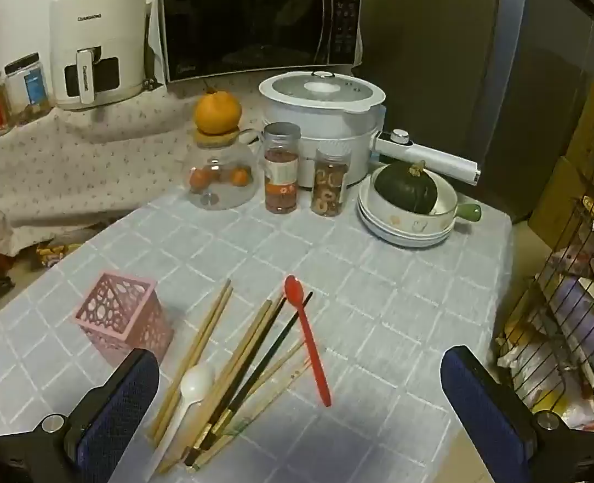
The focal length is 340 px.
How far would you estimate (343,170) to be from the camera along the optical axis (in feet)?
1.75

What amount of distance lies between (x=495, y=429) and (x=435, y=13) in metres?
0.90

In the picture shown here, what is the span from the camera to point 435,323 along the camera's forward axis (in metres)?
0.42

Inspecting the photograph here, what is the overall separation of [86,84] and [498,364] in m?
1.03

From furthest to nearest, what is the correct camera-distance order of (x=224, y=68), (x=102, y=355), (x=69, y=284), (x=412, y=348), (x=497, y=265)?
(x=224, y=68)
(x=497, y=265)
(x=69, y=284)
(x=412, y=348)
(x=102, y=355)

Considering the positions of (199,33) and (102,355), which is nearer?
(102,355)

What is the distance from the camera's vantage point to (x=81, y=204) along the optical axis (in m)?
0.69

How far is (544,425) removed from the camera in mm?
58

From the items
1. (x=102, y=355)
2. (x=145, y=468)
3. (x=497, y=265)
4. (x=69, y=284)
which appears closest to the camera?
(x=145, y=468)

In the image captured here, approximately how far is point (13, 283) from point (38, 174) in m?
0.38

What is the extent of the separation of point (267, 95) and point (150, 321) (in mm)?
413

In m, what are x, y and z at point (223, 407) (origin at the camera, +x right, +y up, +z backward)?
(-0.080, -0.177, -0.325)

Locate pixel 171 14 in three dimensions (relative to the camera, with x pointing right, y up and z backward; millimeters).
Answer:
(-246, 447, -520)

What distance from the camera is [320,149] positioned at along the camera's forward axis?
524mm

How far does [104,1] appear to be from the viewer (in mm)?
481

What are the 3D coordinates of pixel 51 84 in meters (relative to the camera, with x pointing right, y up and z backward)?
(-0.578, 0.375, -0.577)

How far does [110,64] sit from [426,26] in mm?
757

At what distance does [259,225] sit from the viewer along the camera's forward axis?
0.56 metres

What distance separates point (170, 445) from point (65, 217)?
2.115 ft

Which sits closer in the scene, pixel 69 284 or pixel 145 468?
pixel 145 468

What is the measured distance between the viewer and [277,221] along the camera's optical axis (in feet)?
1.86

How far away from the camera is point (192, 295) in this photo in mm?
444

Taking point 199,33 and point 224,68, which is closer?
point 199,33
